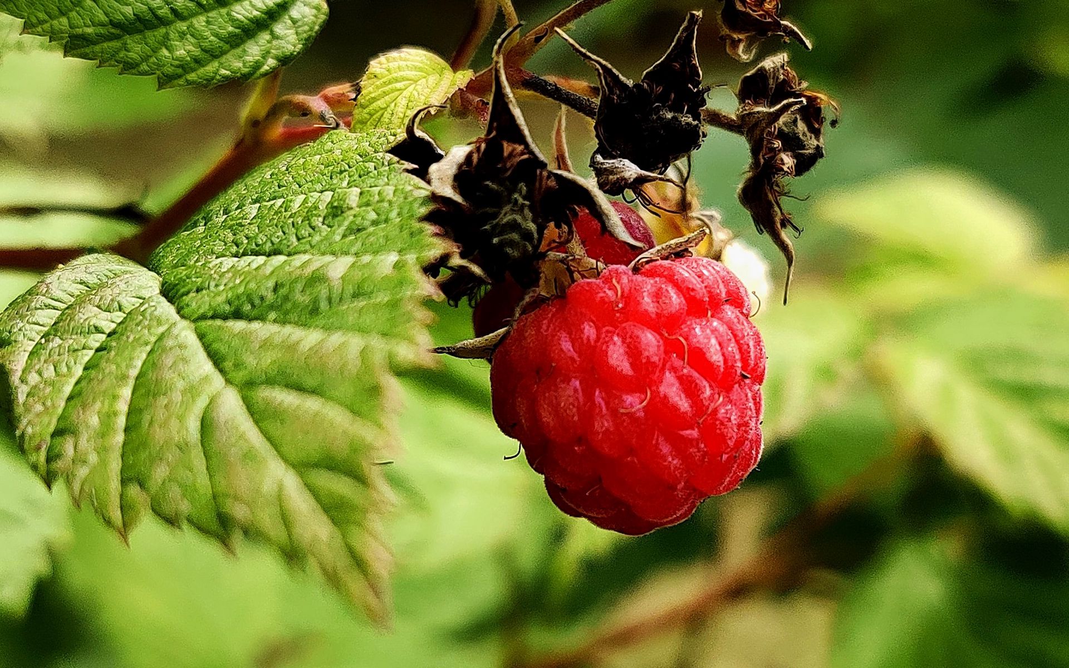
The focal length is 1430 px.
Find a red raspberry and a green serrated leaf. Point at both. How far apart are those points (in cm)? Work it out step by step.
Red raspberry: pixel (636, 392), depth ~ 9.6 cm
Green serrated leaf: pixel (403, 88), depth ~ 9.9 cm
Difference across the image ~ 2.6 cm
Depth difference = 9.9 - 9.6 = 0.3 cm
Distance = sqrt(difference across the image**2 + depth difference**2) = sqrt(2.6**2 + 0.3**2) = 2.6 cm
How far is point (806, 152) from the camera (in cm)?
10.2
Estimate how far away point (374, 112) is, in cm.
9.8
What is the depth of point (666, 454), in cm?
9.6
